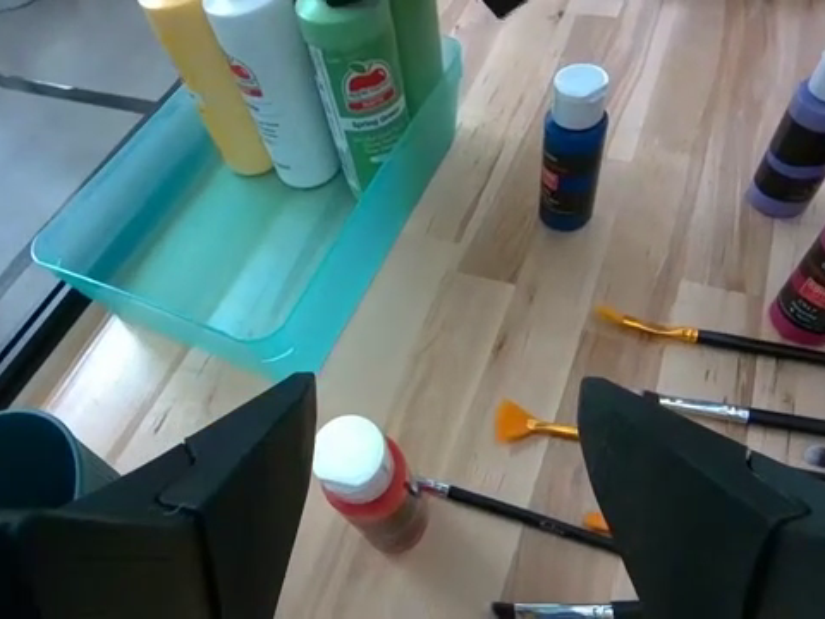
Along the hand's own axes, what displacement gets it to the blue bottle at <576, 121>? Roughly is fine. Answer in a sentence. It's 0.08 m to the right, 0.05 m up and 0.21 m forward in the gripper's frame.
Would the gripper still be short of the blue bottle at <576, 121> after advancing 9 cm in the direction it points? Yes
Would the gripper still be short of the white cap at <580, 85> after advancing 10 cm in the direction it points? Yes
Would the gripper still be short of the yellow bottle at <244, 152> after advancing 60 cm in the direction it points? No
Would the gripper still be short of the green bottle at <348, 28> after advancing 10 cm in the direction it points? Yes
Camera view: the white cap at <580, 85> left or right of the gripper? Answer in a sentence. Relative to my fingers, the white cap at <580, 85> is on my right.
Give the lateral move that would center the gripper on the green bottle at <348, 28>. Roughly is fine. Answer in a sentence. The side-to-side move that centers the gripper on the green bottle at <348, 28> is 0.04 m to the left.
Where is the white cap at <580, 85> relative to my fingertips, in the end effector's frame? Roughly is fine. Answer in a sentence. You'd move 0.08 m to the right, 0.07 m up and 0.20 m forward.
